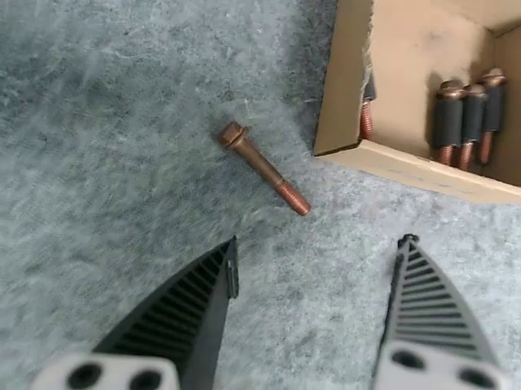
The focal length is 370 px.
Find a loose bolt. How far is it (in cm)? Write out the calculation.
Pixel: (263, 168)
Endpoints: (225, 127), (309, 211)
Size in pixels = sqrt((309 - 225)^2 + (211 - 127)^2) = 119 px
Real size ≈ 7.5 cm
Depth = focal length * real size / size in pixels = 370 * 7.5 / 119 = 23.3 cm
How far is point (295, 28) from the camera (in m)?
0.246
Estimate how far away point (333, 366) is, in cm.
24.1
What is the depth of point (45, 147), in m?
0.191
